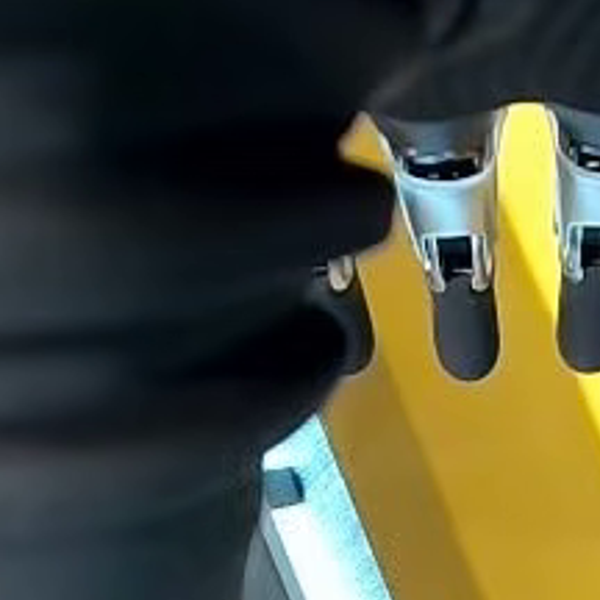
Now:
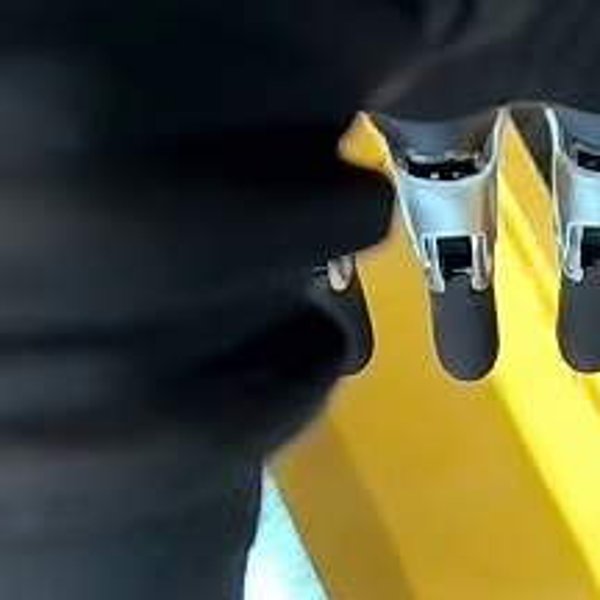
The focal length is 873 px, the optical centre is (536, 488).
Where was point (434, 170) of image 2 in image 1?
on the gripper
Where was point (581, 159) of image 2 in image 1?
on the gripper
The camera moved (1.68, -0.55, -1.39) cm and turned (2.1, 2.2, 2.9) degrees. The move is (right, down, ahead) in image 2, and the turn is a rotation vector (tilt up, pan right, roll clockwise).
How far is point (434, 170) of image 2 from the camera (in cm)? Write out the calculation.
Same point in image 1: it moves with the camera, so can't triangulate
Depth by eye ~ 14.3 cm
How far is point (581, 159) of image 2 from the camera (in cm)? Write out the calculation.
Same point in image 1: it moves with the camera, so can't triangulate
Depth by eye ~ 14.4 cm
